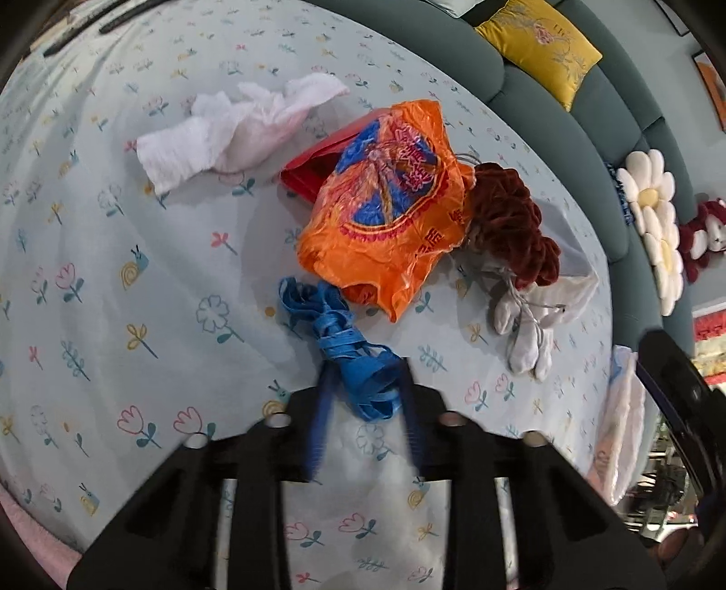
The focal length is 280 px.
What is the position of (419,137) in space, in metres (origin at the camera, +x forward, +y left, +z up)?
(0.123, -0.028, 0.079)

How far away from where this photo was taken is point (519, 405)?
17.7 centimetres

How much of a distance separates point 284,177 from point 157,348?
109 millimetres

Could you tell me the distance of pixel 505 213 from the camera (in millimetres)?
139

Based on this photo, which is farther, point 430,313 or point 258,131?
point 430,313

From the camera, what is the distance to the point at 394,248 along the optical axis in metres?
0.141

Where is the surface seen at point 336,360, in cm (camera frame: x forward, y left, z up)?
(12.0, 1.2, -2.9)

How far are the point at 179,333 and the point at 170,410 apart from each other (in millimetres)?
35

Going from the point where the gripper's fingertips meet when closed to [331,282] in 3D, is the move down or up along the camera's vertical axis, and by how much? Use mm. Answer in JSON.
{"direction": "up", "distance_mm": 40}

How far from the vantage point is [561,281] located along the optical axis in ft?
0.559

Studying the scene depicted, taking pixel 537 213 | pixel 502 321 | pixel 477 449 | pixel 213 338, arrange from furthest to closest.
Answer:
pixel 502 321
pixel 537 213
pixel 213 338
pixel 477 449

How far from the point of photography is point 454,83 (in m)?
0.257

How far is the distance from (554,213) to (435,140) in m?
0.128

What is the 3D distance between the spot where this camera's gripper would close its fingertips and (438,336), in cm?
5.4

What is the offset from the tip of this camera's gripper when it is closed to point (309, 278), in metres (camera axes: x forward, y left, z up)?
(0.006, 0.027, 0.043)

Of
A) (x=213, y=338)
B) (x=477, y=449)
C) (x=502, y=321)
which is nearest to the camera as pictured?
(x=477, y=449)

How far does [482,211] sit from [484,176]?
0.023 metres

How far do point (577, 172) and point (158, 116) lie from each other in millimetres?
878

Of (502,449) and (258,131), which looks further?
(258,131)

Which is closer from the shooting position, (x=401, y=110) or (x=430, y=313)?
(x=401, y=110)

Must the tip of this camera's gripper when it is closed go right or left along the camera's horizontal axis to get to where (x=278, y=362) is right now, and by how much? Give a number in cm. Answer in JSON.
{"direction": "left", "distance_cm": 3.8}

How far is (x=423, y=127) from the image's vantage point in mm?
124

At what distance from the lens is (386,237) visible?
139 mm

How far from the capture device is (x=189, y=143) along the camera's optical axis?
0.107m

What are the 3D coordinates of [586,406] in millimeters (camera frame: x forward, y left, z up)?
(223, -252, -127)

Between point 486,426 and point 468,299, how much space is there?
0.088m

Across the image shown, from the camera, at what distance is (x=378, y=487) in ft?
0.402
